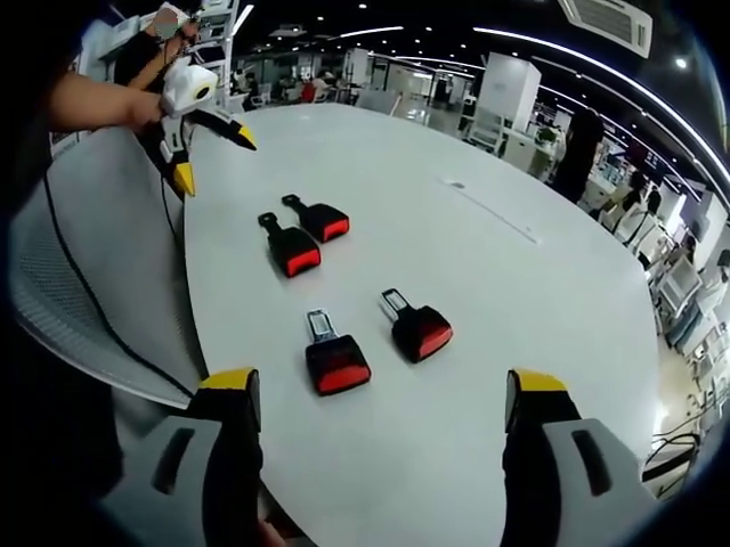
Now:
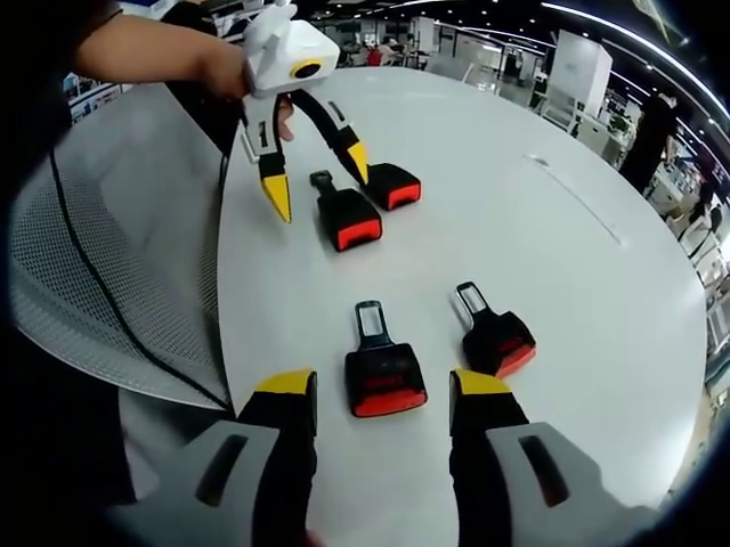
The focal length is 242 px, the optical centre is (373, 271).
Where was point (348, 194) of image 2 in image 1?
[291, 231]
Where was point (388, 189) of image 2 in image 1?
[323, 225]
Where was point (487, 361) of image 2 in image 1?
[411, 343]
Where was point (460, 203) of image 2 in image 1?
[382, 230]
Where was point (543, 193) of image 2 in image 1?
[457, 212]
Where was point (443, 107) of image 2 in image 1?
[369, 143]
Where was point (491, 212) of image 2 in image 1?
[408, 234]
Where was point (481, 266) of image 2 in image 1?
[401, 276]
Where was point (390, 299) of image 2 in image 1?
[332, 307]
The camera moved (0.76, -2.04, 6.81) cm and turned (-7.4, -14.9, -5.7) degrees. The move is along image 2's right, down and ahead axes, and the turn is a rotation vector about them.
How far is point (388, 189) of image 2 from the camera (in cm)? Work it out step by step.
Match in image 1: (323, 225)
Lens distortion: small
With the camera's turn undone = (323, 225) rotated by (7.4, 14.9, 5.7) degrees = (392, 191)
Parallax in x = 392 − 388 = 4 px, too small to triangulate
Depth ≈ 26.4 cm
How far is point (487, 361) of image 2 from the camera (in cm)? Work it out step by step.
Match in image 1: (411, 343)
Lens distortion: too large to triangulate
Depth ≈ 15.9 cm
